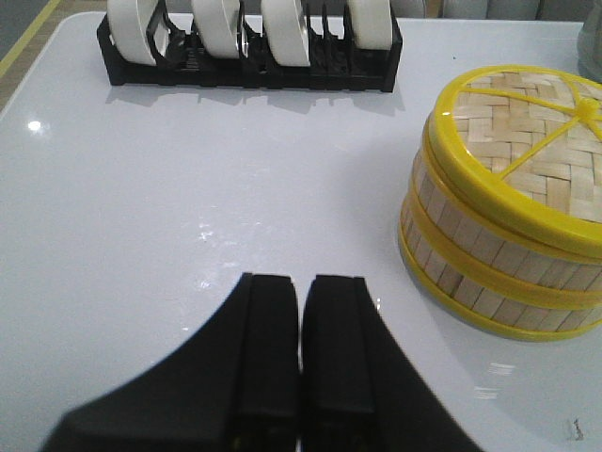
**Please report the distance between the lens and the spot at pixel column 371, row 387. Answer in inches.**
Looks like 3.1 inches.

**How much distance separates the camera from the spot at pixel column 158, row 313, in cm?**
It's roughly 41.6 centimetres from the lens.

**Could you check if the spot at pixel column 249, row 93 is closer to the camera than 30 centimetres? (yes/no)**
no

